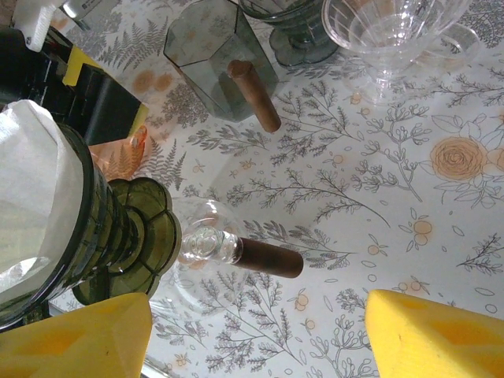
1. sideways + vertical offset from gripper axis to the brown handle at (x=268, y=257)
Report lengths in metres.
right: 0.009, then down: 0.065
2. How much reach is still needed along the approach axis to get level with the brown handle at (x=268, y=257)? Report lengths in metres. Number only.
0.108
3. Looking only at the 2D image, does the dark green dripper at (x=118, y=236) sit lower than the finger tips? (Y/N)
N
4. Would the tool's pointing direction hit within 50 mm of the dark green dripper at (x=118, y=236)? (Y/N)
N
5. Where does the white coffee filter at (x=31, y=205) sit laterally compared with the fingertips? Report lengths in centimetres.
left: 13.6
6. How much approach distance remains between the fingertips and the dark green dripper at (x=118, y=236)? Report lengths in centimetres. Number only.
7.1
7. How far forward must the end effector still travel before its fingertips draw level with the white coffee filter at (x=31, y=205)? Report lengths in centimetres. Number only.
9.5
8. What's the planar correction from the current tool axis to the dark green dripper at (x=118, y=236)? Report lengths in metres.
left: 0.074, then down: 0.022
